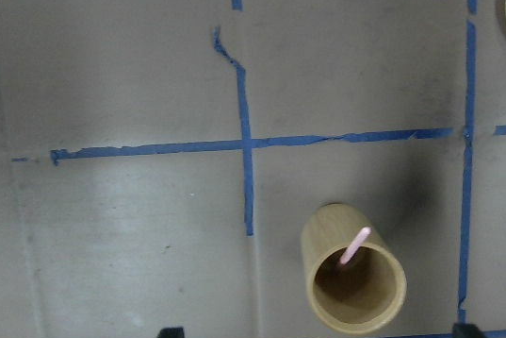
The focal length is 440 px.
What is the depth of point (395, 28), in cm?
44.0
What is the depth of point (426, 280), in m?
0.49
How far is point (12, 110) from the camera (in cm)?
45.0
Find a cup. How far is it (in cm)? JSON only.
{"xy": [355, 297], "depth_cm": 41.8}
